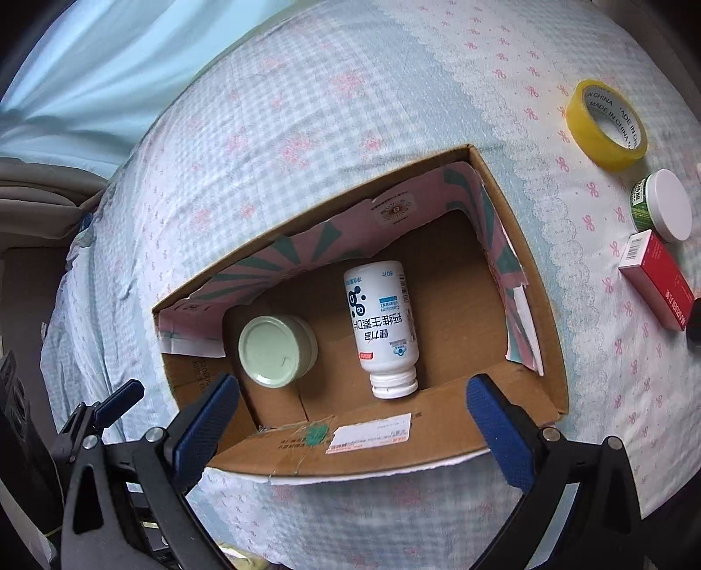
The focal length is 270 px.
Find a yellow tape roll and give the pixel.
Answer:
(607, 125)

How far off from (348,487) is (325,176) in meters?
0.345

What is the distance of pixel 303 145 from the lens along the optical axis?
264 mm

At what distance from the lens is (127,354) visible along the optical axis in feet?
1.465

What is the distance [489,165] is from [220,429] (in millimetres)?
273

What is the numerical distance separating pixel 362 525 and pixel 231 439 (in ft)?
0.643

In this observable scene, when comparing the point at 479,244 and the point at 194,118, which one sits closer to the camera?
the point at 479,244

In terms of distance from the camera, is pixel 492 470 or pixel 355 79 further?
pixel 355 79

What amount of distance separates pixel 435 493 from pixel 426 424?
0.444 feet

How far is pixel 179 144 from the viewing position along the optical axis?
1.172 ft

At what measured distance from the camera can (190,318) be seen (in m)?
0.259

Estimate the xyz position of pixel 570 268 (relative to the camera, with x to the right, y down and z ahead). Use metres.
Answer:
(0.196, -0.028, 0.179)

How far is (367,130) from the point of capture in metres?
0.237

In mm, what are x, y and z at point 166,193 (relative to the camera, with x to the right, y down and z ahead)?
(-328, -190, 367)

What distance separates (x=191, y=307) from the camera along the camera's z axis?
24.4cm

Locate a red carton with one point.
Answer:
(657, 281)

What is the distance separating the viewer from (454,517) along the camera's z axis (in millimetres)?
209

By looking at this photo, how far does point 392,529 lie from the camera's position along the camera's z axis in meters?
0.234

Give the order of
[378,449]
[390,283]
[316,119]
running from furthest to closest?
[316,119] > [390,283] > [378,449]

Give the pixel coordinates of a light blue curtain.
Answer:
(88,66)
